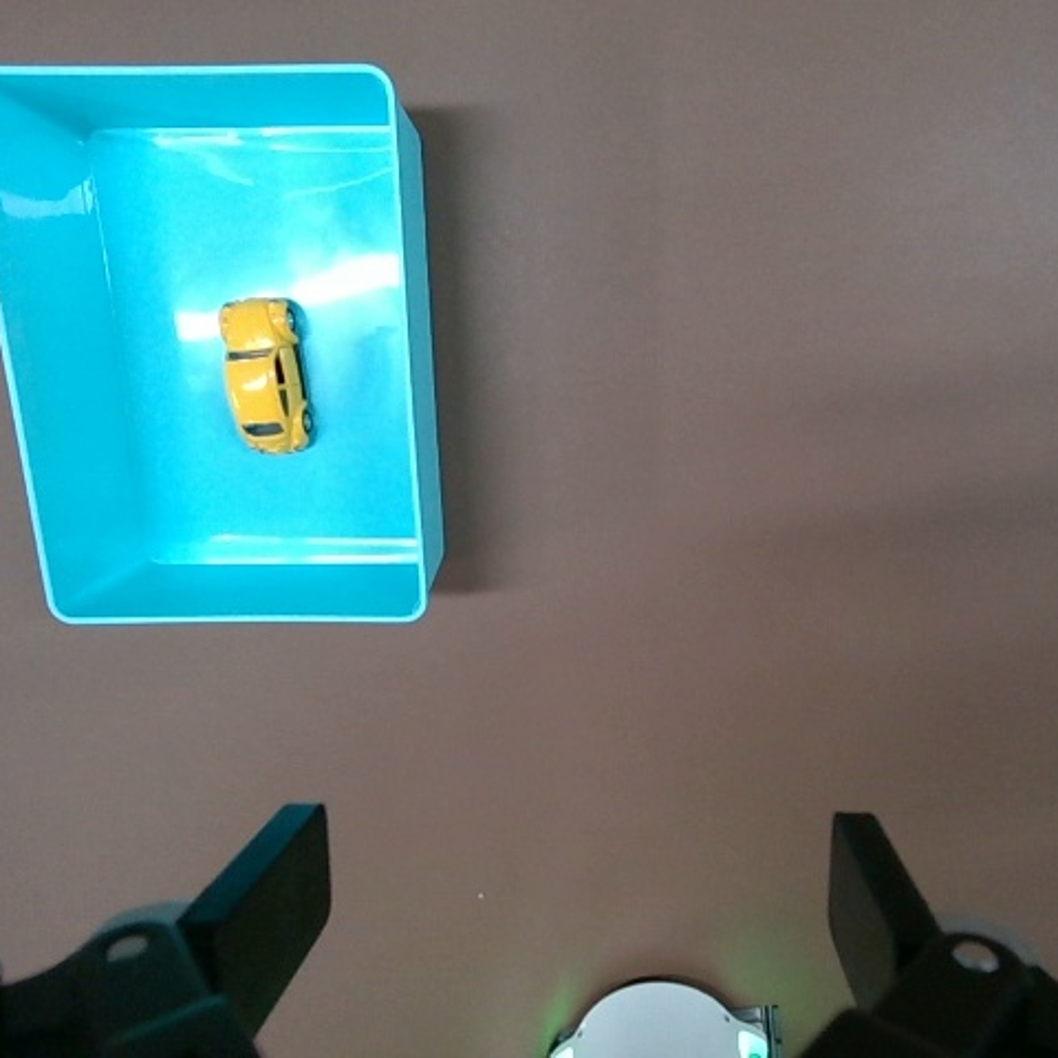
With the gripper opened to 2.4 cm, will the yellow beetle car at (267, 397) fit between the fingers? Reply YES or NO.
NO

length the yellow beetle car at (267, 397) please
4.0 in

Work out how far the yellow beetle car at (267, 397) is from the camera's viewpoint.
22.2 in

